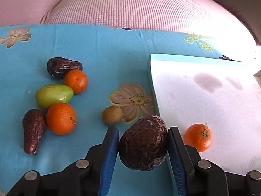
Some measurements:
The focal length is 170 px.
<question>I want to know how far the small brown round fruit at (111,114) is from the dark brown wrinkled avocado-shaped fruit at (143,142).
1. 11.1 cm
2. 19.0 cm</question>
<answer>1</answer>
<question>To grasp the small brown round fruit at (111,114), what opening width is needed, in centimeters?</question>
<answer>2.7 cm</answer>
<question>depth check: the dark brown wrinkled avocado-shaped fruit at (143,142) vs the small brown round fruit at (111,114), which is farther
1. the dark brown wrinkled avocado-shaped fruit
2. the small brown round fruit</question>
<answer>2</answer>
